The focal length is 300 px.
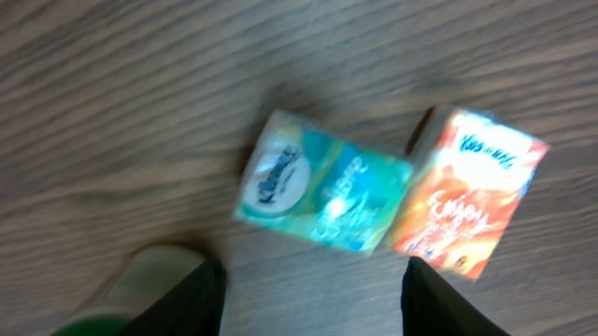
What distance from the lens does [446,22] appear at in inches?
5.82

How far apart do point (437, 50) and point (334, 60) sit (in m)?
0.052

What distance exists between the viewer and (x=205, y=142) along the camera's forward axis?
160mm

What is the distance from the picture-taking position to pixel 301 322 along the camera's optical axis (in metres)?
0.189

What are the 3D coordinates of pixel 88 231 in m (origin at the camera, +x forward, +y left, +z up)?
(0.172, 0.121, -0.036)

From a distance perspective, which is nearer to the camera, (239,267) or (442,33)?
(442,33)

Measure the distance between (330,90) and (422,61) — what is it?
49 mm

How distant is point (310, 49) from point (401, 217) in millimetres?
93

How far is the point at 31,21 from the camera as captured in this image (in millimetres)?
145

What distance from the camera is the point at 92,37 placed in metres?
0.147

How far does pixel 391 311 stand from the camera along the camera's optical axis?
18.8 cm

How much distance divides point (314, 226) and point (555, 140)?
14.1 centimetres

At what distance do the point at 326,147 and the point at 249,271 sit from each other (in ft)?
0.307

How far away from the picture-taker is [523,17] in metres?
0.148

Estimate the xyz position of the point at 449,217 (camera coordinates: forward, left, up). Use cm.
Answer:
(14.1, -7.0, -2.3)

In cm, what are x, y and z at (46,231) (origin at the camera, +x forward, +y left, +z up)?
(17.1, 14.5, -3.5)

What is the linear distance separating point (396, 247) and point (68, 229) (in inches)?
7.10

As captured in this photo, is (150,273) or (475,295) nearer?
(150,273)

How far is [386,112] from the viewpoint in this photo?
0.158 metres

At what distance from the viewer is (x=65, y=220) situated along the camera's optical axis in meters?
0.170

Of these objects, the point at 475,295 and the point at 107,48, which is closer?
the point at 107,48
